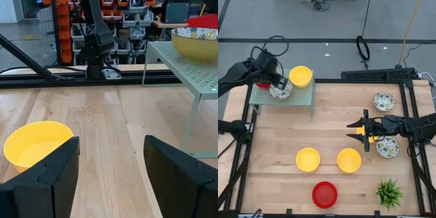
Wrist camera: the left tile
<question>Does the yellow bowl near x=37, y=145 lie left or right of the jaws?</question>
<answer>Left.</answer>
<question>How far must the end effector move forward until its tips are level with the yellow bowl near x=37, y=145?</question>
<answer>Approx. 24.6 centimeters.</answer>
